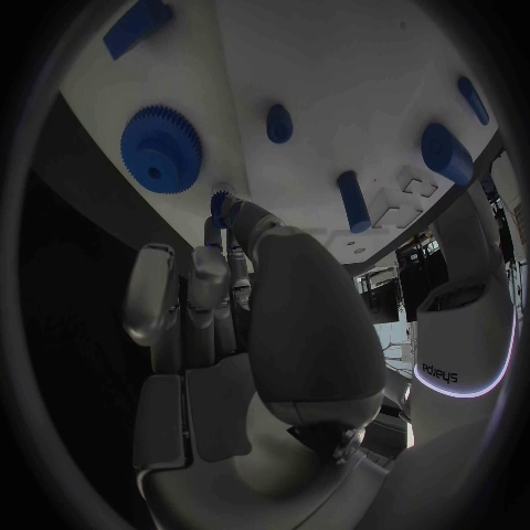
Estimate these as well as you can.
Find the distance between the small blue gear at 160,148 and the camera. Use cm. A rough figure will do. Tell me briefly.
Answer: The small blue gear at 160,148 lies at roughly 7 centimeters from the camera.
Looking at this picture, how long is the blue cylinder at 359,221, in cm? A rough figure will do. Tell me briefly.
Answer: The longest visible dimension of the blue cylinder at 359,221 is 4 centimeters.
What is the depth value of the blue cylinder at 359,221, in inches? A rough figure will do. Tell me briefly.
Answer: The camera sees the blue cylinder at 359,221 at a depth of 4 inches.
